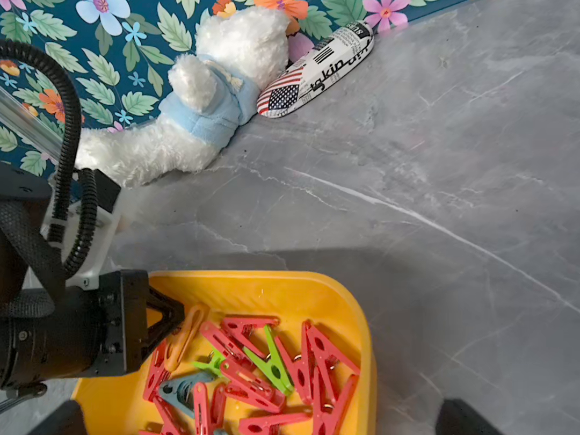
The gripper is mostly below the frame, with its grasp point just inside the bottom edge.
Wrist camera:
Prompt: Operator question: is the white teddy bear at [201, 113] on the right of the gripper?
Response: No

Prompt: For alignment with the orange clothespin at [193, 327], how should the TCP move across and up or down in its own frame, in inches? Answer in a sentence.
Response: The sideways and vertical offset from the gripper's axis to the orange clothespin at [193, 327] is 2.2 in left and 6.0 in down.

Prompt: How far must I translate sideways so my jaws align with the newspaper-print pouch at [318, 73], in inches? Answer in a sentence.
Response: Measured sideways from the fingers, the position of the newspaper-print pouch at [318, 73] is 2.9 in right.

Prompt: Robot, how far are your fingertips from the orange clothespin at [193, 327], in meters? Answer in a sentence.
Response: Measured from the fingertips, the orange clothespin at [193, 327] is 0.254 m away.

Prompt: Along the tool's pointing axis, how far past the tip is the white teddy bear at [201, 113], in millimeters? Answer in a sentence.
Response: Along the gripper's pointing direction, the white teddy bear at [201, 113] lies ahead of the fingertips by 347 mm.

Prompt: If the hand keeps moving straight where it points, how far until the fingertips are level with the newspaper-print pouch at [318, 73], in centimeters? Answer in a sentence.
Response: Moving straight along its axis, the tool tip reaches the level of the newspaper-print pouch at [318, 73] after 38.7 cm.

